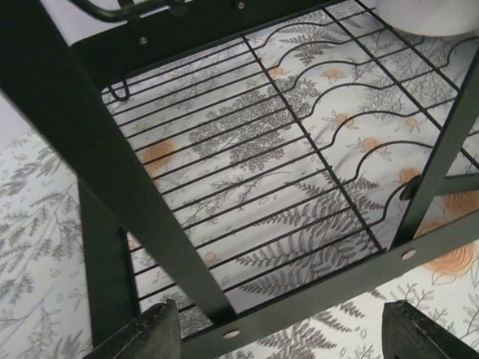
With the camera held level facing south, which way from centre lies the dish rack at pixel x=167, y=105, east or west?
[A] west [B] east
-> B
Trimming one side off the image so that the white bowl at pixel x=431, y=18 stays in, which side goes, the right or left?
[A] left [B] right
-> A
